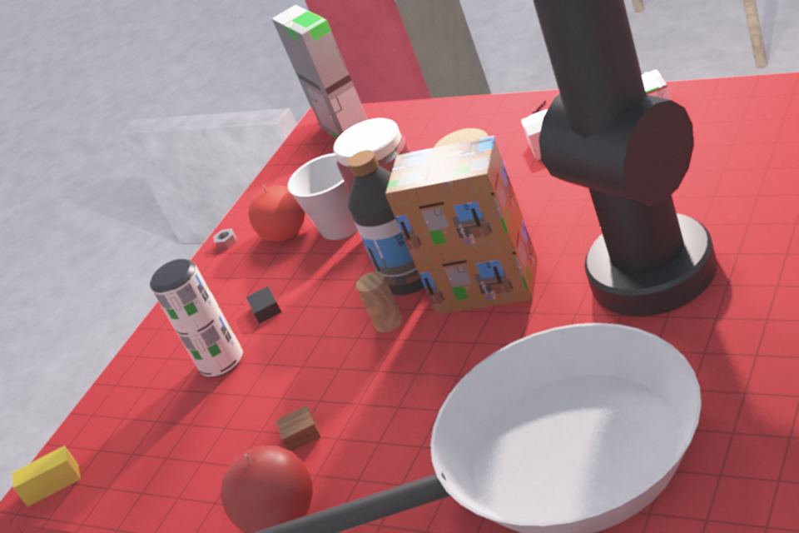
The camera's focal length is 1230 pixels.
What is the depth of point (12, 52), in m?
4.970
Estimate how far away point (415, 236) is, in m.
1.255
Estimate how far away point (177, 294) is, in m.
1.294
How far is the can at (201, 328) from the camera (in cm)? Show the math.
Physical size: about 14.0 cm
Edge pixels: (165, 263), (226, 373)
Size in pixels = sqrt((226 - 165)^2 + (373 - 263)^2) = 126 px
Depth = focal length * physical size / size in pixels = 1230 * 14.0 / 126 = 136.7 cm
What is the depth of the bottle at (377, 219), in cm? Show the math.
Physical size: about 17.1 cm
Edge pixels: (358, 151), (400, 295)
Size in pixels = sqrt((400 - 358)^2 + (295 - 151)^2) = 150 px
Depth = focal length * physical size / size in pixels = 1230 * 17.1 / 150 = 140.2 cm
